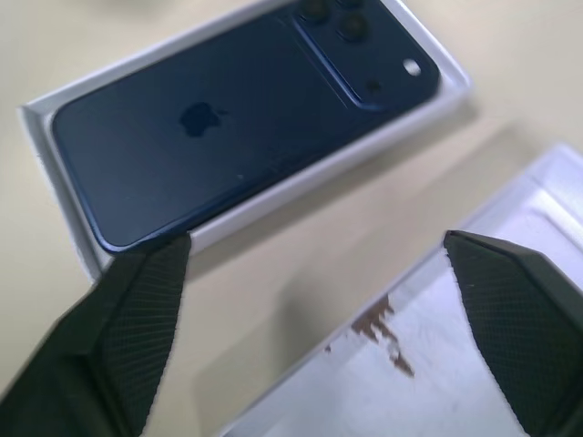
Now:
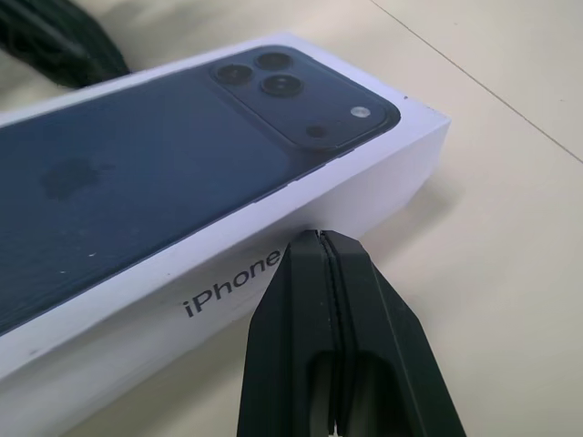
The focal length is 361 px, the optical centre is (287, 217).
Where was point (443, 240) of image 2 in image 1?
[500, 145]
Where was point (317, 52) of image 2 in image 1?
out of view
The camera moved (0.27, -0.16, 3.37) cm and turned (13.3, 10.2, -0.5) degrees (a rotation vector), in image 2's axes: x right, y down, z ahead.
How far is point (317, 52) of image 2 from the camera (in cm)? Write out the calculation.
In image 1: out of view, so can't triangulate
Depth ≈ 14.9 cm
